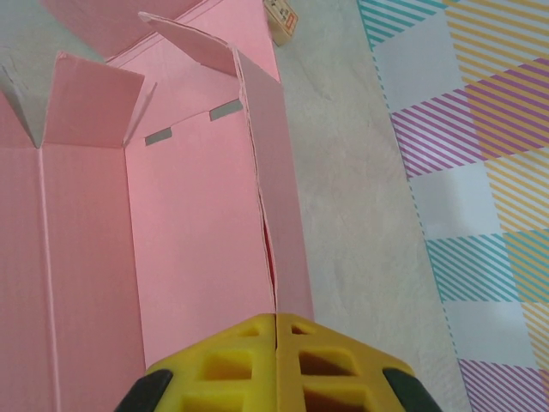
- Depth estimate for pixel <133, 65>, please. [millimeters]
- From the lens, pixel <133, 65> is about 178 mm away.
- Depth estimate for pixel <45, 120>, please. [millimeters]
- From the lens, pixel <45, 120> is about 150 mm away.
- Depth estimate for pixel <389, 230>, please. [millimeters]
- From the lens, pixel <389, 230> is about 367 mm away.
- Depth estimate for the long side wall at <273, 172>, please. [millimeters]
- From the lens, the long side wall at <273, 172> is about 117 mm away.
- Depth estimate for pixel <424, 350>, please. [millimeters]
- From the lens, pixel <424, 350> is about 380 mm away.
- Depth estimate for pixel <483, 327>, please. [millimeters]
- From the lens, pixel <483, 327> is about 429 mm away.
